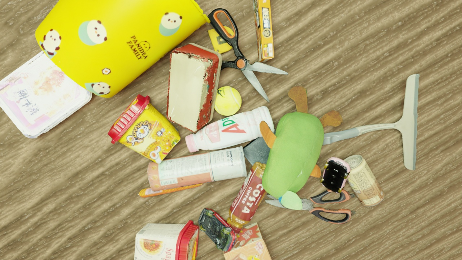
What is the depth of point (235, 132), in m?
0.714
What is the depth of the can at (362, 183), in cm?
77.6
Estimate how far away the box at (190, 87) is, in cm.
68.2
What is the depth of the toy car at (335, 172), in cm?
75.2
